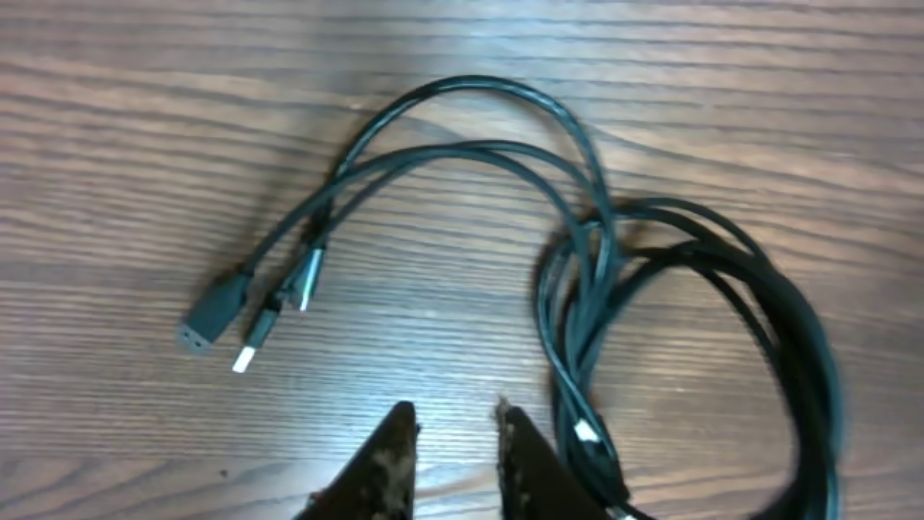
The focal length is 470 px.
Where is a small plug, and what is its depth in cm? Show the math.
Pixel: (217, 309)
Edge pixels: (201, 298), (230, 321)
Size in the image = √((230 − 201)² + (321 − 298)²) = 37 px
True size ≈ 1.4 cm
Depth = focal length × true size ÷ size in the image = 470 × 1.4 ÷ 37 = 17.8 cm
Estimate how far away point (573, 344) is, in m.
0.202
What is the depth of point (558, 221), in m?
0.192
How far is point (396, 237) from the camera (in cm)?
18.7
